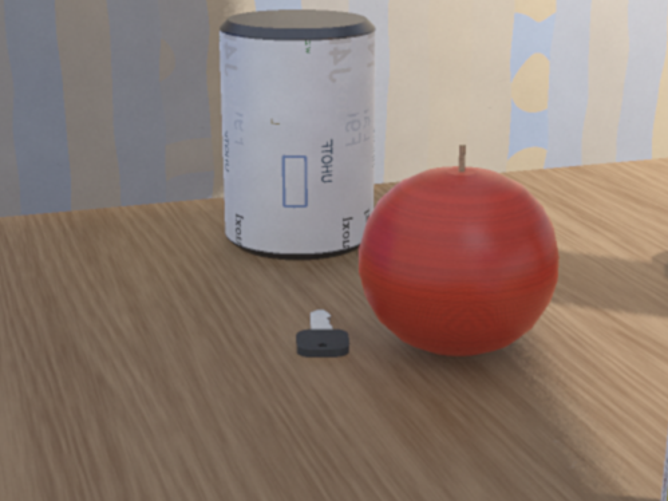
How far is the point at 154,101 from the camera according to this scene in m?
0.953

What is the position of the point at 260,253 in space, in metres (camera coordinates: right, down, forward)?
(-0.035, 0.002, 0.573)

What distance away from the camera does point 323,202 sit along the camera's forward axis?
561 mm

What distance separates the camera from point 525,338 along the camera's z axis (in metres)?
0.482

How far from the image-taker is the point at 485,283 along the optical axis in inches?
16.78

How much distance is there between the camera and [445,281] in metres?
0.427

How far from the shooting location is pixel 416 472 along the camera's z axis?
0.378 metres

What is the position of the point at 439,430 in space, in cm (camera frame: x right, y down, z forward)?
(3.6, 6.1, 40.5)

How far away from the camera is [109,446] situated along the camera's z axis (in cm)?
39.4

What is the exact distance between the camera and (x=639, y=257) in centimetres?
57.6

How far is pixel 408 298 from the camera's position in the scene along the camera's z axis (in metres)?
0.434
